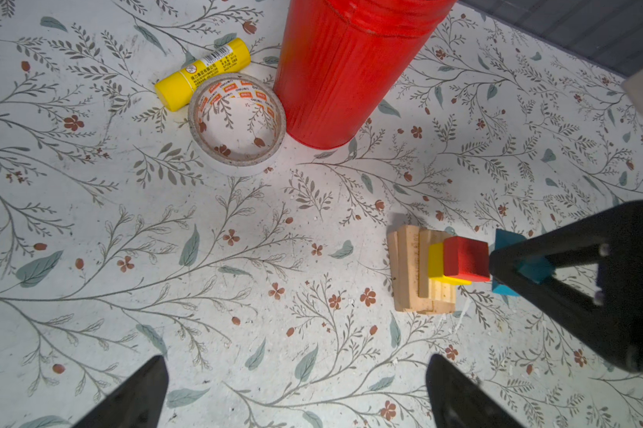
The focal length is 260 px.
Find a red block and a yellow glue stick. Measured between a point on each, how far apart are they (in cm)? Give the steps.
Red block: pixel (466, 257), depth ≈ 20.7 cm
Yellow glue stick: pixel (201, 73), depth ≈ 24.6 cm
Difference across the image ≈ 27.3 cm
Depth difference = 24.6 - 20.7 = 3.9 cm
Straight-line distance = √(difference across the image² + depth difference²) = √(27.3² + 3.9²) = 27.6 cm
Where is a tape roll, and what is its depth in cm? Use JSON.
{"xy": [237, 123], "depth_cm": 27.1}
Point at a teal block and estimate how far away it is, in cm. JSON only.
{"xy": [506, 246], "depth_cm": 17.0}
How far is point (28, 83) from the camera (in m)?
0.231
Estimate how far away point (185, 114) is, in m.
0.259
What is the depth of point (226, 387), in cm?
21.6
